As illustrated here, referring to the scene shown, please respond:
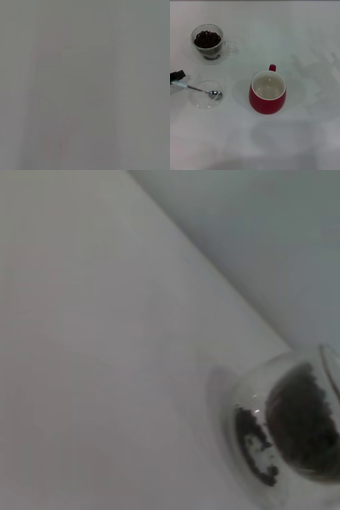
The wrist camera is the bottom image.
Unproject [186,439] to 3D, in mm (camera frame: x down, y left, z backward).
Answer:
(54, -9, -232)

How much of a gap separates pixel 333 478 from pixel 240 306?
0.787 feet

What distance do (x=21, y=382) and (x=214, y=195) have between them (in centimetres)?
30.5

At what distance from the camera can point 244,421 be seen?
285 millimetres

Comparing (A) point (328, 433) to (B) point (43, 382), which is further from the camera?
(A) point (328, 433)

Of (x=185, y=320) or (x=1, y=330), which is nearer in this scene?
(x=1, y=330)

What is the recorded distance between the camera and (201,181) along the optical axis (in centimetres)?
39.7

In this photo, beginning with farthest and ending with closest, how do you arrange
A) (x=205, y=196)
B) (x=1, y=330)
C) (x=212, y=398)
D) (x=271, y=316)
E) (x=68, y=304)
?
1. (x=271, y=316)
2. (x=205, y=196)
3. (x=212, y=398)
4. (x=68, y=304)
5. (x=1, y=330)

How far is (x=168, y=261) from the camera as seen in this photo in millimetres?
351

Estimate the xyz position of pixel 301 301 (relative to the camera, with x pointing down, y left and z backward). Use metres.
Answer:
(-0.046, -0.155, -0.508)

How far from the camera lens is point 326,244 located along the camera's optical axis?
1.485 ft

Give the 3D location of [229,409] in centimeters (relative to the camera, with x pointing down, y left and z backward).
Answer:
(4.8, -4.0, -29.3)

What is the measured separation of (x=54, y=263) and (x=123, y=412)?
82mm

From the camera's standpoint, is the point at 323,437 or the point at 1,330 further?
the point at 323,437

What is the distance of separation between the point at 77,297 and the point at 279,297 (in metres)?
0.34

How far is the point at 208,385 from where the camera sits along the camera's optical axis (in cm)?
29.0

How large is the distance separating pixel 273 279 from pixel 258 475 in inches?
10.62

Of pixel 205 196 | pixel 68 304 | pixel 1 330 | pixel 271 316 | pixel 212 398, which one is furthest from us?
pixel 271 316

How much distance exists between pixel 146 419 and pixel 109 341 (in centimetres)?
4.4

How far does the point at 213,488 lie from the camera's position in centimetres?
23.0

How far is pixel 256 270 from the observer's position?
473 mm

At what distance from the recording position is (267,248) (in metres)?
0.45

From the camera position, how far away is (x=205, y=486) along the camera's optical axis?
0.23m
